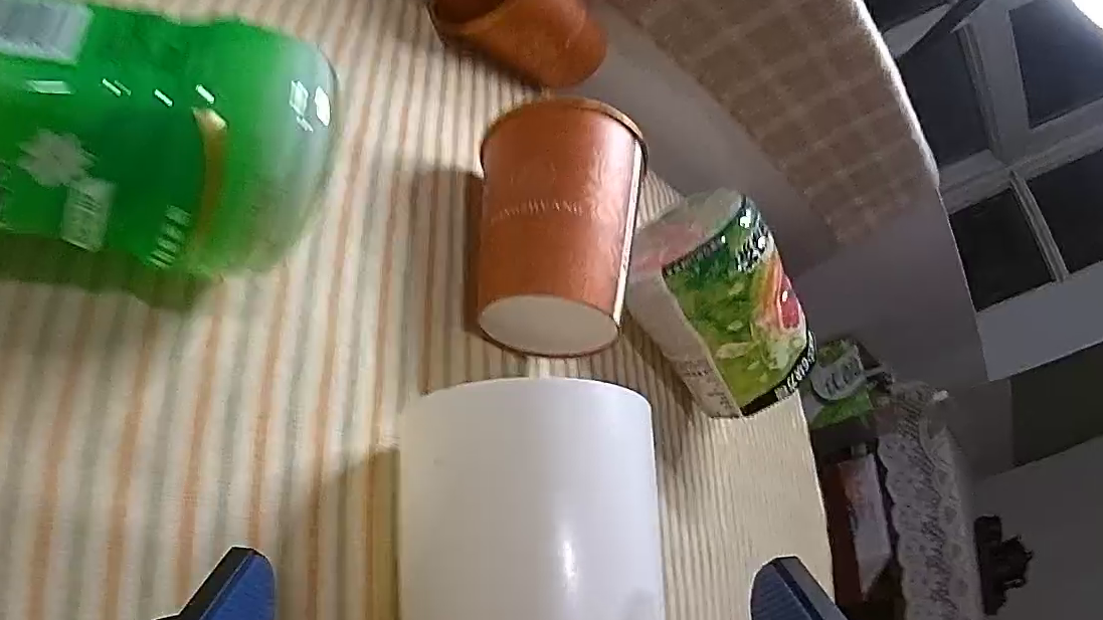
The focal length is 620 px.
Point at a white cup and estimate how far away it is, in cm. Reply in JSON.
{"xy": [530, 507], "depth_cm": 14.0}
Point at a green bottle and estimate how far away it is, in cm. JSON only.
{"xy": [94, 127], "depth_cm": 9.4}
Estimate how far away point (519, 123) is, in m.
0.225
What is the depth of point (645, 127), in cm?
41.3
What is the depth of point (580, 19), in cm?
28.3
